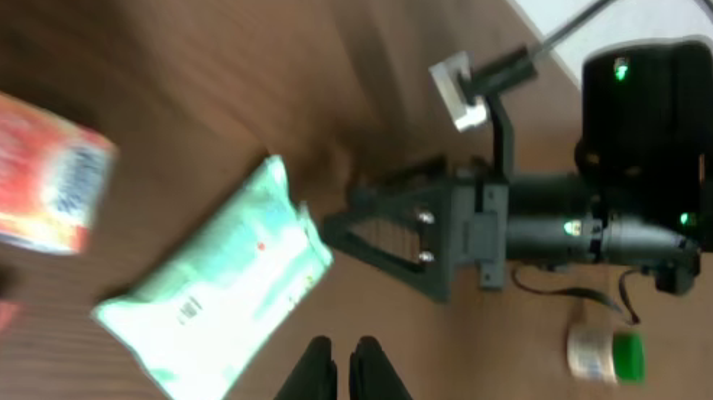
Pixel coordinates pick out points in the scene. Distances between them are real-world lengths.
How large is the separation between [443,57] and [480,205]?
26.8cm

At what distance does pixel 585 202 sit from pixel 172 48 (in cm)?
23.6

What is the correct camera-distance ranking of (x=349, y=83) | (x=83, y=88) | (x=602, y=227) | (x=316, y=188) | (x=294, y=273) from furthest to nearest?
(x=349, y=83) → (x=316, y=188) → (x=294, y=273) → (x=602, y=227) → (x=83, y=88)

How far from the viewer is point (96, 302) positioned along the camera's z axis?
0.21m

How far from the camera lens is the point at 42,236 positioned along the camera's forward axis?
180mm

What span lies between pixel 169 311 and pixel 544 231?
197 mm

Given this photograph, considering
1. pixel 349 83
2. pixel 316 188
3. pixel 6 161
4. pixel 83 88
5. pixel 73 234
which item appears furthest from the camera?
pixel 349 83

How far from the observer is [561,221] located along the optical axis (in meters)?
0.25

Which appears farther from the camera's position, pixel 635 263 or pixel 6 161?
pixel 635 263

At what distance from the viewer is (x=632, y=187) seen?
0.25 m

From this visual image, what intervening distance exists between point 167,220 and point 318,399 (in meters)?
0.20

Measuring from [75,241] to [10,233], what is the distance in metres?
0.04

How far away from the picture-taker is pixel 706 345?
75.6cm

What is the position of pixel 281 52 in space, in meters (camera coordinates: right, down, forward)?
(-0.050, -0.097, 0.306)

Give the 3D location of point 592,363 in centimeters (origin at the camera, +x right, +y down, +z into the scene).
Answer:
(31.7, 22.0, 64.3)

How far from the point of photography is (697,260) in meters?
0.25

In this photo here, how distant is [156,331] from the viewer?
222 mm

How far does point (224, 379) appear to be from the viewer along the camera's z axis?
0.838ft

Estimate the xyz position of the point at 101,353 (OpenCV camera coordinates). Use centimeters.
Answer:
(-11.9, 7.1, 21.4)

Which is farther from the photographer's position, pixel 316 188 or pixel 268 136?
pixel 316 188

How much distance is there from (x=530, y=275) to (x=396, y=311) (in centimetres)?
28.2

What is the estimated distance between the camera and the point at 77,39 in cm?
21.2

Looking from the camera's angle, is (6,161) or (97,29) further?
(97,29)
